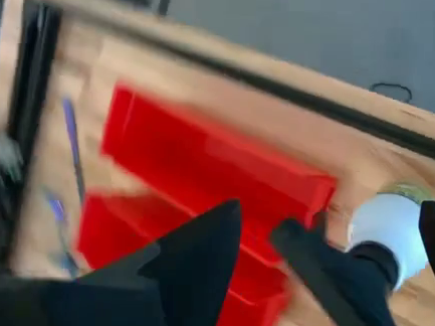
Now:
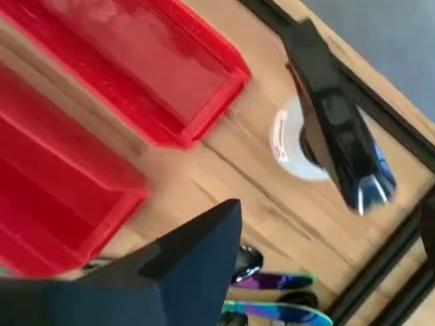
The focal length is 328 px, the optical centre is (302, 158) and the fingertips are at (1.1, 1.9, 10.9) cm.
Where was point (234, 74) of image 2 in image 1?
[320, 186]
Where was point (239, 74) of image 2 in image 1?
[325, 184]
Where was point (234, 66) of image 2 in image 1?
[317, 181]
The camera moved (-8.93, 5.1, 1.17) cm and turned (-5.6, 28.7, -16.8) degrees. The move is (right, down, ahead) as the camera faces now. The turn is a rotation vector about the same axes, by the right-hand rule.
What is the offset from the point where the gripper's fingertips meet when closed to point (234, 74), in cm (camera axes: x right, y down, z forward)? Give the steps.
Match in image 1: (320, 186)
Lens distortion: small
With the camera's turn undone = (320, 186) rotated by (5.6, -28.7, 16.8) degrees = (143, 133)
Disparity in x = 143 - 234 = -91 px
Pixels from centre = 143 - 302 = -159 px
Depth = (focal length · move right - pixels from centre · move ahead) / disparity = (328 · (-8.93) - (-159) · 1.17) / (-91) = (-2929.04 - (-186.03)) / (-91) = -2743.01 / (-91) = 30.1 cm
Right of the camera = (x - centre x) · depth / focal length = (234 - 302) · 30.1 / 328 = -6.2 cm
Down from the camera = (y - centre y) · depth / focal length = (74 - 158) · 30.1 / 328 = -7.7 cm
From the fingertips = (right, down, depth) - fingertips = (-6.2, -7.7, 30.1) - (1.1, 1.9, 10.9) = (-7.3, -9.6, 19.2) cm
Between the fingers? no
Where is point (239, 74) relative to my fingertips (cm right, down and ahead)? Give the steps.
Match in image 1: (325, 184)
Lens distortion: small
With the camera's turn undone = (325, 184) rotated by (5.6, -28.7, 16.8) degrees = (149, 133)
Disparity in x = 149 - 239 = -90 px
Pixels from centre = 149 - 302 = -153 px
Depth = (focal length · move right - pixels from centre · move ahead) / disparity = (328 · (-8.93) - (-153) · 1.17) / (-90) = (-2929.04 - (-179.01)) / (-90) = -2750.03 / (-90) = 30.6 cm
Right of the camera = (x - centre x) · depth / focal length = (239 - 302) · 30.6 / 328 = -5.9 cm
Down from the camera = (y - centre y) · depth / focal length = (74 - 158) · 30.6 / 328 = -7.8 cm
From the fingertips = (right, down, depth) - fingertips = (-5.9, -7.8, 30.6) - (1.1, 1.9, 10.9) = (-7.0, -9.7, 19.7) cm
Between the fingers? no
